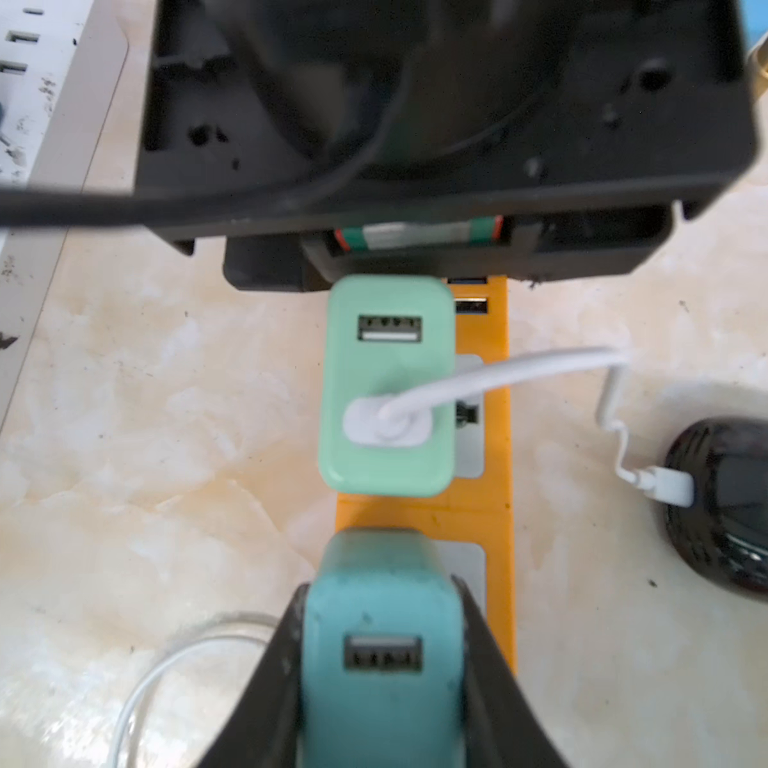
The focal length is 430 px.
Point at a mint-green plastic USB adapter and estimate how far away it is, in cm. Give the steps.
Pixel: (392, 313)
Edge pixels: (385, 494), (392, 276)
Size in the image = sqrt((392 - 385)^2 + (494 - 276)^2) = 218 px
True size ≈ 4.2 cm
Distance from the camera = focal length * true size / size in the image = 430 * 4.2 / 218 = 8.3 cm
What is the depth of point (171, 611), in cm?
14.3
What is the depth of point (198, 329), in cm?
16.9
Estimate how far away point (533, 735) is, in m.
0.06
